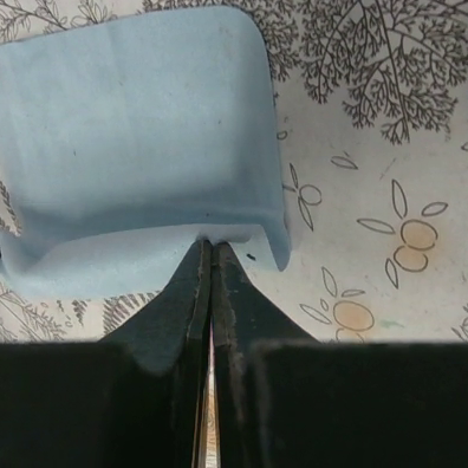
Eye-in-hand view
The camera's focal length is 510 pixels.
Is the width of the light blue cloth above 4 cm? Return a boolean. True
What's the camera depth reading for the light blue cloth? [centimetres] 17.3 cm.
